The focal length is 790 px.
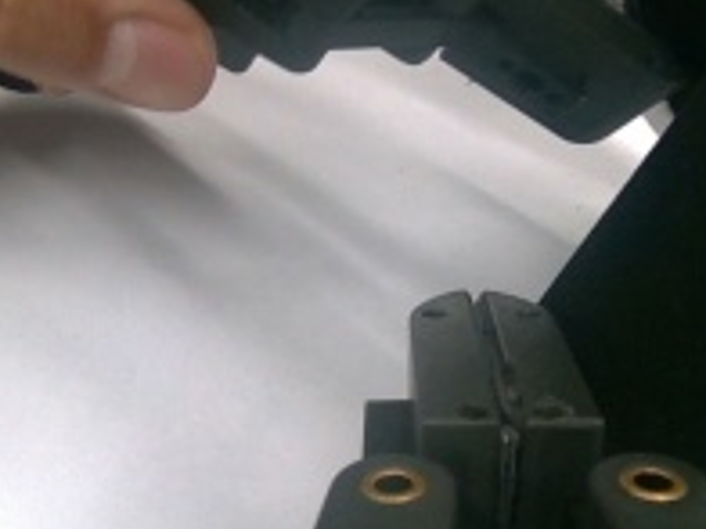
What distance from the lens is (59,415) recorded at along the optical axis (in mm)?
152

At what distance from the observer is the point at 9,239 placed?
0.184 m

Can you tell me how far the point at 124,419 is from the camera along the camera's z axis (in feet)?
0.496

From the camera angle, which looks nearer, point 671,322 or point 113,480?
point 671,322

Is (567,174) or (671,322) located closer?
(671,322)

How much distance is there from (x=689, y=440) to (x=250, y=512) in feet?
0.263

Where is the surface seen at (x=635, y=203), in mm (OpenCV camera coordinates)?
(34, -7, 91)

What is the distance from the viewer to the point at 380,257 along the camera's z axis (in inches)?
6.98

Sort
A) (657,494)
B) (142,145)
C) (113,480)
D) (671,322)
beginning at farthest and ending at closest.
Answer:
(142,145)
(113,480)
(671,322)
(657,494)

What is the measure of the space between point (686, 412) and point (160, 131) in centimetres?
15.8

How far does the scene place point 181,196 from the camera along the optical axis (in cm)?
19.2

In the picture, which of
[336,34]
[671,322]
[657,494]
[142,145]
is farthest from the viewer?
[142,145]

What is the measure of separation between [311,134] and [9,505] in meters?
0.113

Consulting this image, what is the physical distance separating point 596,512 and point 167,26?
0.090 m

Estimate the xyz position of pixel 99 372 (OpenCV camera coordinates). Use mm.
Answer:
(-50, 22, 158)

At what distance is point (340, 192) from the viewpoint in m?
0.192

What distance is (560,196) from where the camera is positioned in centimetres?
19.0

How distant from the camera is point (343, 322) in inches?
6.52

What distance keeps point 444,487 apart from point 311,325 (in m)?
0.099

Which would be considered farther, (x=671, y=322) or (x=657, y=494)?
(x=671, y=322)

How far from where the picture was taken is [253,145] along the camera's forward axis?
20.4 cm

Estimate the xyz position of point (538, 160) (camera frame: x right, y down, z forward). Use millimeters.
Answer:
(48, -27, 199)

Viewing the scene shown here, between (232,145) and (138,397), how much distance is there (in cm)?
7.6
